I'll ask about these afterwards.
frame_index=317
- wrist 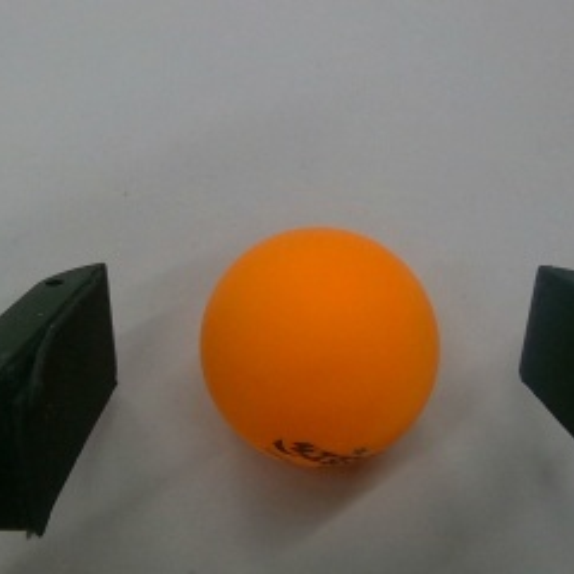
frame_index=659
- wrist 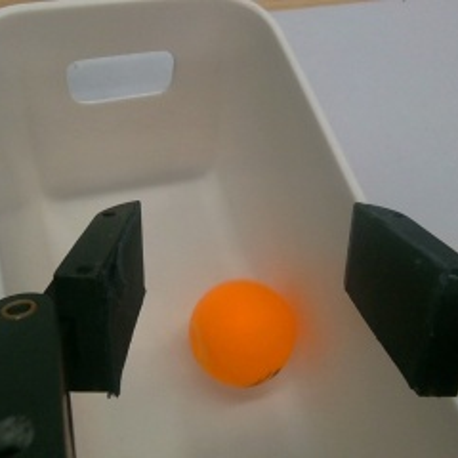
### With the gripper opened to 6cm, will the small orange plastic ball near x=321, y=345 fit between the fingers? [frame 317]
Yep.

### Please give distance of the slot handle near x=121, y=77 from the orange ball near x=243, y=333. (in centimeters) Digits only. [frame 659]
17

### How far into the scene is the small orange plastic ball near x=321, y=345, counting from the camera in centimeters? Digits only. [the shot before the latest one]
8

